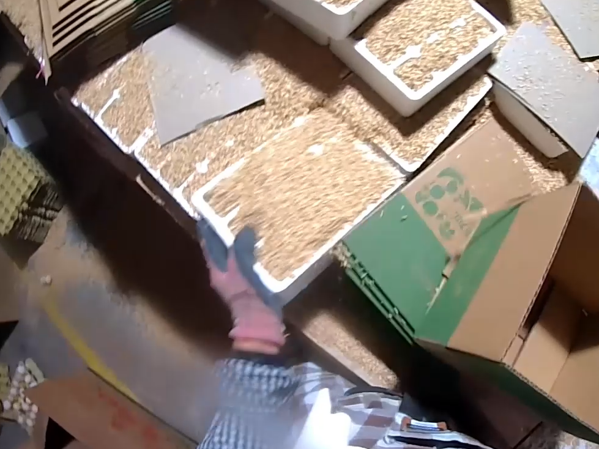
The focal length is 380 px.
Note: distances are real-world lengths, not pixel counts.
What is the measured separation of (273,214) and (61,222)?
137.0 centimetres

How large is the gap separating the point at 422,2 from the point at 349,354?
1.882 feet

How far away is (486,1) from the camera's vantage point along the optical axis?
1.863 ft

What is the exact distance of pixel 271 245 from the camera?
447 mm

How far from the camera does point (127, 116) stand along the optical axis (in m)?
0.579

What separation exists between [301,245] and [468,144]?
257 mm

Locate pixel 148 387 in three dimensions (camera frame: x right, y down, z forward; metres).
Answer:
(-0.574, 0.578, 1.205)

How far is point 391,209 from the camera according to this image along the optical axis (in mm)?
452

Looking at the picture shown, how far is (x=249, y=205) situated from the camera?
475 mm

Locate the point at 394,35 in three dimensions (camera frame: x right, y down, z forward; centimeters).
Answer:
(13.2, -28.3, 49.2)

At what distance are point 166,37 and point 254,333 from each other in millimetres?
539

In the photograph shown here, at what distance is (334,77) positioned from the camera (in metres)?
0.566

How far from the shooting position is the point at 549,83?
1.716 feet

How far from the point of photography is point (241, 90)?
22.17 inches

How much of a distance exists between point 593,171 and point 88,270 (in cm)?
166.0

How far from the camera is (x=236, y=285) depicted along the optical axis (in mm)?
416

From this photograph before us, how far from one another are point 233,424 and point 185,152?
39.3 cm

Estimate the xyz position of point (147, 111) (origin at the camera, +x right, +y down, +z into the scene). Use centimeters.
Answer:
(-26.1, -19.0, 57.8)
